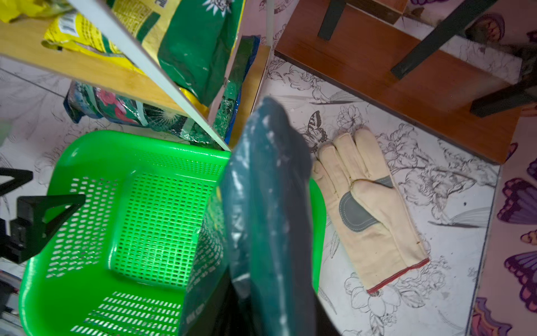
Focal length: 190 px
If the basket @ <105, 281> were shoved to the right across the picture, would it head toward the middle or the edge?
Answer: The middle.
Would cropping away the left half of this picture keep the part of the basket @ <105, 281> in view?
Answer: No.
